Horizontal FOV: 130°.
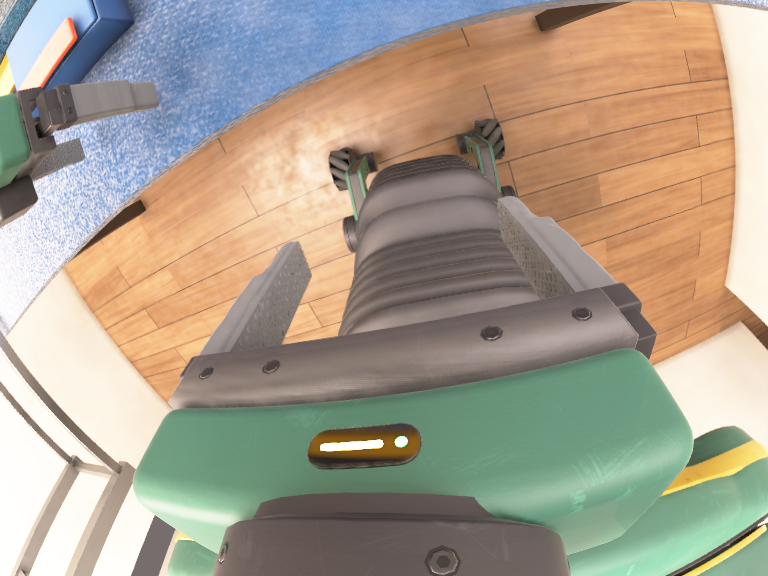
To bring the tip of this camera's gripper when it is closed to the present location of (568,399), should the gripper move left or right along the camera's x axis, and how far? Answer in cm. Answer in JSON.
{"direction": "right", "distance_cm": 2.1}

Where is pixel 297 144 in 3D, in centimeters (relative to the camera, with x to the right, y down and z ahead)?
(-25.8, -42.8, 93.0)

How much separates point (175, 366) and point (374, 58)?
162.5 cm

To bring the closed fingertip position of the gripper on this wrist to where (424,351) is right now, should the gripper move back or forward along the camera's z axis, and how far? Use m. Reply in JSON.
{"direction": "back", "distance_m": 0.115}

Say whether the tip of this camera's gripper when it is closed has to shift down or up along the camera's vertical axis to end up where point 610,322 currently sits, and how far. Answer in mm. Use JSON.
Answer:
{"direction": "down", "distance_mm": 34}

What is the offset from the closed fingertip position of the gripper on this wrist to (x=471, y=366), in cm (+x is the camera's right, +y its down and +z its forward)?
(0.8, 4.2, -12.2)

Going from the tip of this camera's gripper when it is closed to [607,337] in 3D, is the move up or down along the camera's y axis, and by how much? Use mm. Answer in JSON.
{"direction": "down", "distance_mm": 37}

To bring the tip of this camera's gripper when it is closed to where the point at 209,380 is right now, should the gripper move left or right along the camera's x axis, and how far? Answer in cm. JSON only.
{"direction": "left", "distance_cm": 5.3}

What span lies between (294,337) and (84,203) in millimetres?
1066

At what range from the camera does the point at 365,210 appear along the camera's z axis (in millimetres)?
500

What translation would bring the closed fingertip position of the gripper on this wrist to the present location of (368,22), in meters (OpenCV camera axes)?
(-0.021, -0.177, 0.022)

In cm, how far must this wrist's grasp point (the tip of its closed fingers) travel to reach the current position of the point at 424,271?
20.1

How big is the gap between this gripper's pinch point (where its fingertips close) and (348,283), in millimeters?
995

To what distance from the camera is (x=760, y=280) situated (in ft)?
2.580

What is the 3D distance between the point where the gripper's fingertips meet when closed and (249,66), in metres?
0.202

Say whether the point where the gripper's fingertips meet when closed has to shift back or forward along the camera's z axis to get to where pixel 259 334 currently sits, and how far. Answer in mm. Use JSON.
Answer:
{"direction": "back", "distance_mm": 57}

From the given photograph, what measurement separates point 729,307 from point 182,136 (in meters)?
2.182

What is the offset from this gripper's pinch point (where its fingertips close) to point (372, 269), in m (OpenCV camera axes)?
(-0.024, 0.003, 0.262)

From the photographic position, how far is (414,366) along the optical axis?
0.065 m

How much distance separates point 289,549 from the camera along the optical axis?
0.101 ft
